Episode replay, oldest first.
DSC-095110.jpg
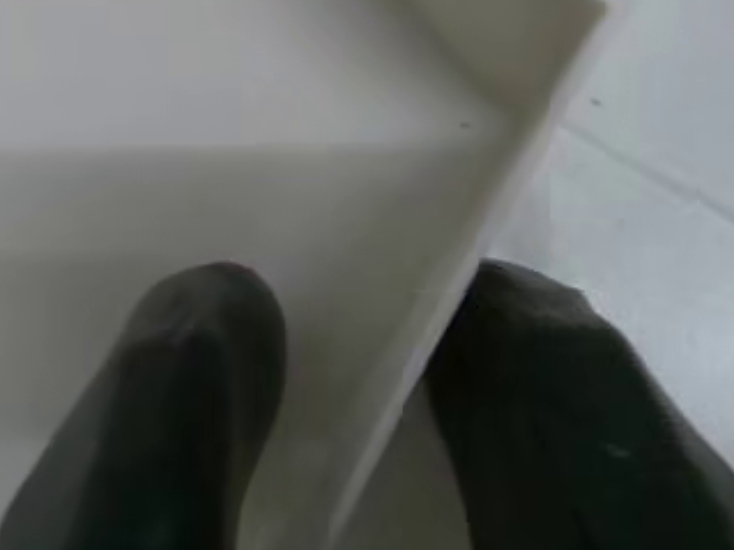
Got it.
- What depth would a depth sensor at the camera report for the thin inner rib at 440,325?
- 85 millimetres
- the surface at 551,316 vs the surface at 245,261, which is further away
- the surface at 245,261
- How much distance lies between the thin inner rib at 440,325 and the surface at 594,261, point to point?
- 29 millimetres
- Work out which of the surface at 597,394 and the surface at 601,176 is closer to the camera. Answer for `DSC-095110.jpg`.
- the surface at 597,394
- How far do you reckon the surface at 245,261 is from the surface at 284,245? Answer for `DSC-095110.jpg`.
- 5 millimetres
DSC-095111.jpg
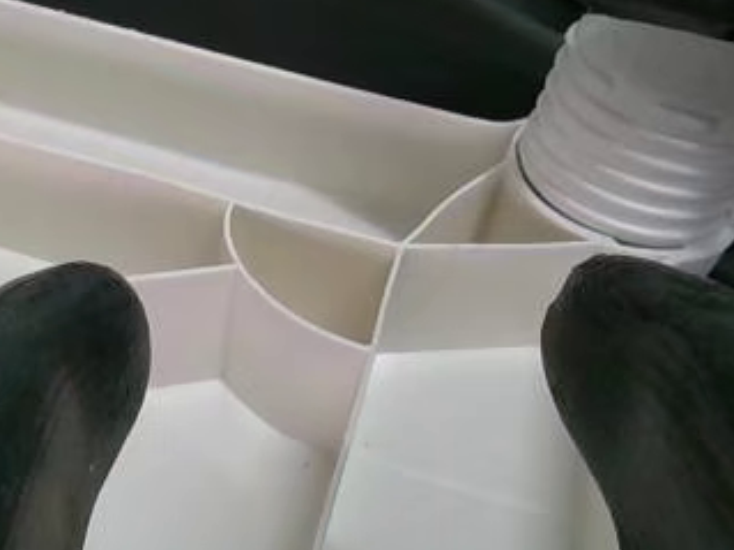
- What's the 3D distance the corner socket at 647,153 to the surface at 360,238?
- 60 millimetres
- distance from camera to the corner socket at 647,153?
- 194 millimetres
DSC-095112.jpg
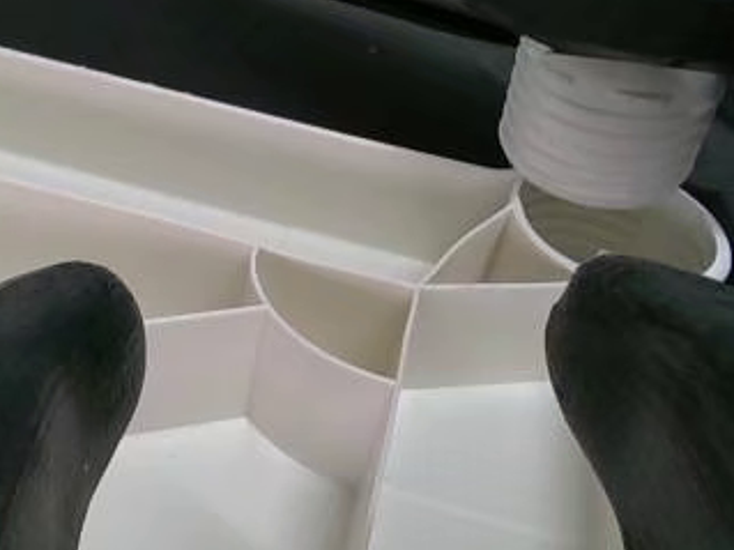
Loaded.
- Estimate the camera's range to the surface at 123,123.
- 238 millimetres
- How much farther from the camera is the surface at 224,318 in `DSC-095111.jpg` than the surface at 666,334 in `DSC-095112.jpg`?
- 93 millimetres
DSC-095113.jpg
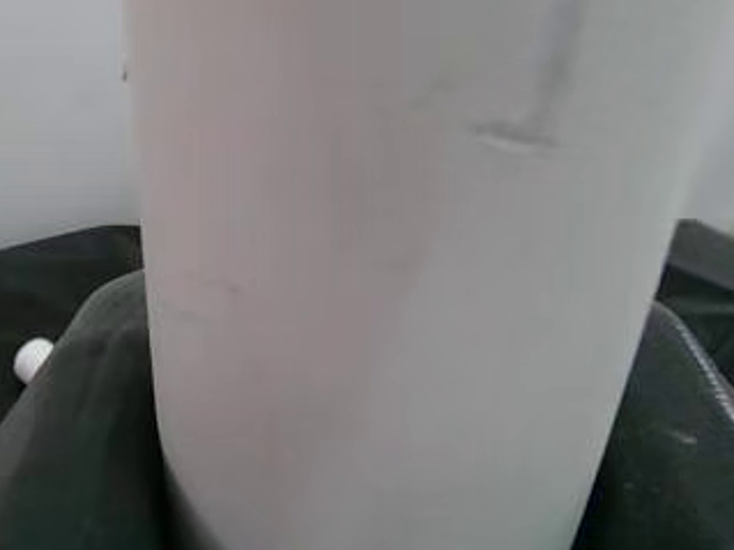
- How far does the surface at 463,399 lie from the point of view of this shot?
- 57 millimetres
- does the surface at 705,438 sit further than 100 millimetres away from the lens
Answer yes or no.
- no
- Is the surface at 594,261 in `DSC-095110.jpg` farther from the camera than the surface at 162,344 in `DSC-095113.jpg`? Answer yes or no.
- yes
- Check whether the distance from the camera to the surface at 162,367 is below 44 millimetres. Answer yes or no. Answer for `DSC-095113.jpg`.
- no
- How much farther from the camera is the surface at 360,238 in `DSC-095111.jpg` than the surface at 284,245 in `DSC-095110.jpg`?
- 75 millimetres
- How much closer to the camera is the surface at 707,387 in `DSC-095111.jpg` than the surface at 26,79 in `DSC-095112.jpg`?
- 162 millimetres
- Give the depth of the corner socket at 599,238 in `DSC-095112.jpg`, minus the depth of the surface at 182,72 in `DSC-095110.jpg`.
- 116 millimetres
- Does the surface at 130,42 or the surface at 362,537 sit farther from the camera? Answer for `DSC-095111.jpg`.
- the surface at 130,42
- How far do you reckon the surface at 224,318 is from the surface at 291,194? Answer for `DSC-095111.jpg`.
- 68 millimetres
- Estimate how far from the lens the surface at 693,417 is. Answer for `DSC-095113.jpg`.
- 66 millimetres
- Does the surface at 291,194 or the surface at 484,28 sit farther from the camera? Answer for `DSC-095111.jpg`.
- the surface at 484,28
